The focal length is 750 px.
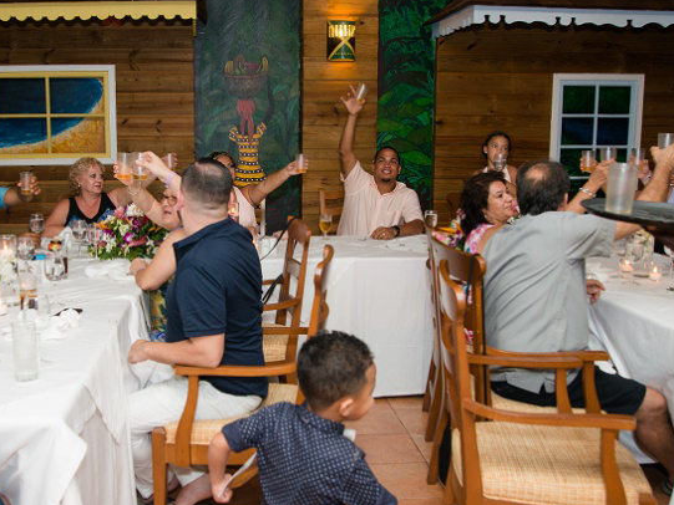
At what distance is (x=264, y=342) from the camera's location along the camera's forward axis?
13.0 feet

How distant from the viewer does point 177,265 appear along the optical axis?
2.63 m

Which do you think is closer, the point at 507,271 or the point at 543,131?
the point at 507,271

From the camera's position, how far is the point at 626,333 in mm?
3304

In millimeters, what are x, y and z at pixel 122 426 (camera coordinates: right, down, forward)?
(-774, 630, 2632)

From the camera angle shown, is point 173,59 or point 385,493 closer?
point 385,493

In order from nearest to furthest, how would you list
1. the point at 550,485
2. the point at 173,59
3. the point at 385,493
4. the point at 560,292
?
the point at 385,493
the point at 550,485
the point at 560,292
the point at 173,59

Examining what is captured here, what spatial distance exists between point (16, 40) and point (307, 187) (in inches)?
117

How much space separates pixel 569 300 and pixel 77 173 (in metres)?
3.37

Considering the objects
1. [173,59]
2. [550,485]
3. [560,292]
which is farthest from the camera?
[173,59]

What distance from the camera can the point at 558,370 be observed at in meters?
2.79

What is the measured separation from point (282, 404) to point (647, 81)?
712cm

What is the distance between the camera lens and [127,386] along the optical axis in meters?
3.06

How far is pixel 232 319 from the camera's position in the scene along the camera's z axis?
8.83 feet

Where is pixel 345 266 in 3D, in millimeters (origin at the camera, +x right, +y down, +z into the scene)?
(46, 86, 4528)

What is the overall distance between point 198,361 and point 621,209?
140cm

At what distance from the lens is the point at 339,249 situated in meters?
4.92

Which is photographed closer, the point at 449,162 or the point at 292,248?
the point at 292,248

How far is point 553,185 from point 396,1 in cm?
468

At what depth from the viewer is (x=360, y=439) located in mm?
4010

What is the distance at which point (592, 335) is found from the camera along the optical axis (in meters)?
3.57

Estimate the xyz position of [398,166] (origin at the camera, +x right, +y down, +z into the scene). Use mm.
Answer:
(486, -704, 6184)

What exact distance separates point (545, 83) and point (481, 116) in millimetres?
720
